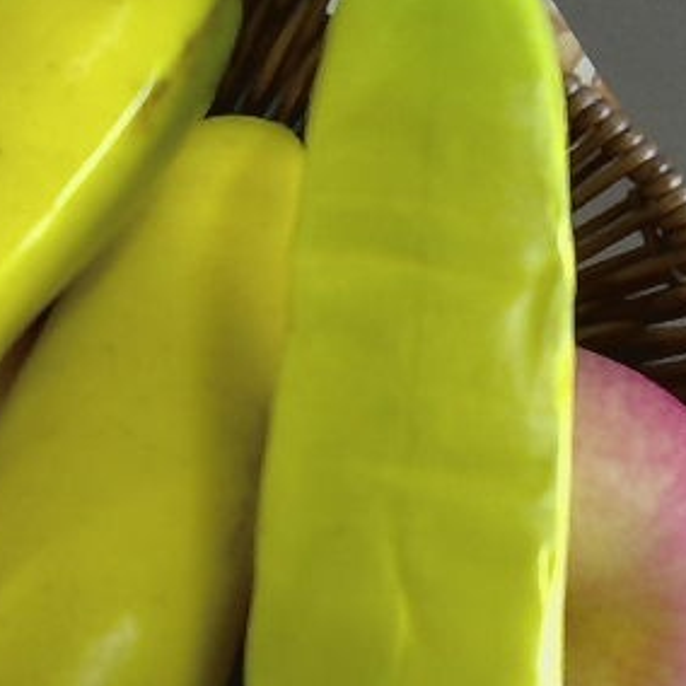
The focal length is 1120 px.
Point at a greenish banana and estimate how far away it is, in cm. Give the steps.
Location: (416, 460)
Edges: (274, 402), (571, 414)
Size in the image = √((571 − 274)² + (414 − 402)²) = 297 px
Physical size ≈ 3.3 cm
Depth = focal length × physical size / size in the image = 1120 × 3.3 / 297 = 12.4 cm
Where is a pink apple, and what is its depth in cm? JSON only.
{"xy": [658, 629], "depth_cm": 14.7}
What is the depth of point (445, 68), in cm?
13.0
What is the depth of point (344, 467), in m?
0.12
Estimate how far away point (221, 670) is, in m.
0.14
